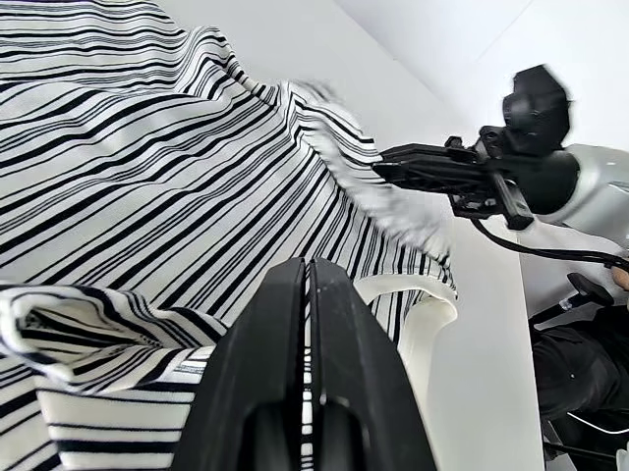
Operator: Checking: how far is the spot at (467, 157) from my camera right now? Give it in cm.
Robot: 22.6 cm
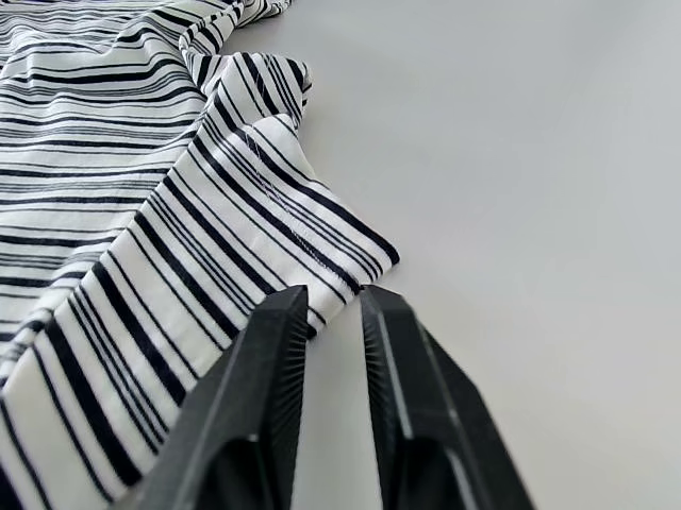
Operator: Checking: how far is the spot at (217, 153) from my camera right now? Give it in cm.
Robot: 13.8 cm
